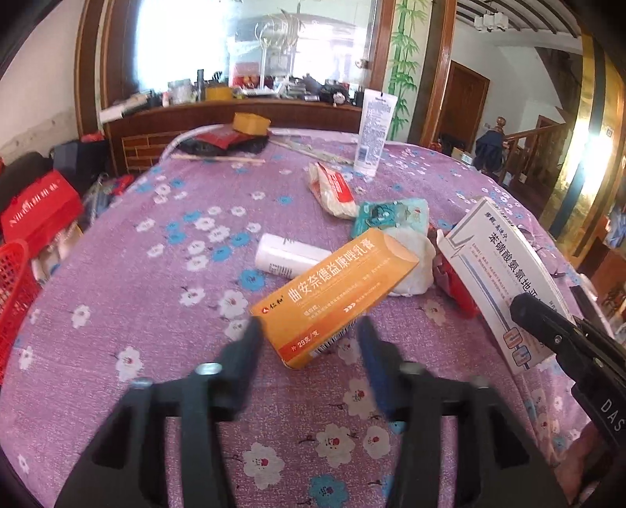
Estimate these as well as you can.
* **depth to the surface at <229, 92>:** 0.68 m.
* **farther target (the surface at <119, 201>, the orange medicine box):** The surface at <119, 201>.
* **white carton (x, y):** <505, 281>
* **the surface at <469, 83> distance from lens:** 2.80 m.
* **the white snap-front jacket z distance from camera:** No white snap-front jacket in this image.
